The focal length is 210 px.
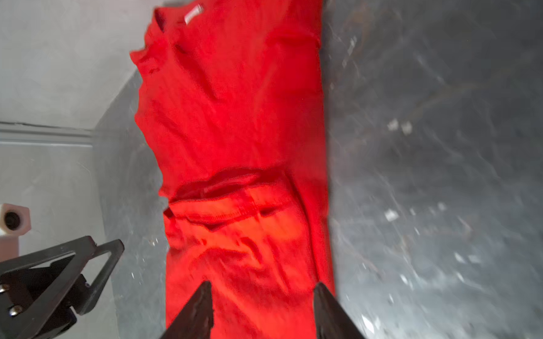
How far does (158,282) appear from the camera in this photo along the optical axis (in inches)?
13.00

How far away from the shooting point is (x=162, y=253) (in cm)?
31.6

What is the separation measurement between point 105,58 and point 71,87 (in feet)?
0.377

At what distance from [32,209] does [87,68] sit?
1.207 feet

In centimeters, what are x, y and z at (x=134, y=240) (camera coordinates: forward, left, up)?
(37.8, 26.1, -12.6)

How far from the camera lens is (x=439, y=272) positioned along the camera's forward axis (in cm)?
12.3

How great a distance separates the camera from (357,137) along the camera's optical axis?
14.5 centimetres

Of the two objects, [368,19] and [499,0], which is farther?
[368,19]

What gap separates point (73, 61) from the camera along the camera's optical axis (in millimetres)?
327

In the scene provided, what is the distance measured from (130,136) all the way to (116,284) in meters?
0.335

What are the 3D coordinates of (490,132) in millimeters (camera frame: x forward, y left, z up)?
(109, -110, 17)

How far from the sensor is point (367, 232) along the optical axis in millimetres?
145

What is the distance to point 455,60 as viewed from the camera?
4.55 inches

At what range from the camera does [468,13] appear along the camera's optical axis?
0.367 feet

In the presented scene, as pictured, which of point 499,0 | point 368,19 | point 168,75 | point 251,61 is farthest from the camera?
point 168,75

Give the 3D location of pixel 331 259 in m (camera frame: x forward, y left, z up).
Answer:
(0.159, -0.046, -0.066)

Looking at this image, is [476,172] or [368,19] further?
[368,19]

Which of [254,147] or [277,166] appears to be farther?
[254,147]

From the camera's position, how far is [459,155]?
116 millimetres

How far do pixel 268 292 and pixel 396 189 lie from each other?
12.9 centimetres

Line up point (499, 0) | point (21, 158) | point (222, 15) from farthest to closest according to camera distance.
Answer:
point (21, 158) → point (222, 15) → point (499, 0)

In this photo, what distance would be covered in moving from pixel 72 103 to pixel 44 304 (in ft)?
1.392
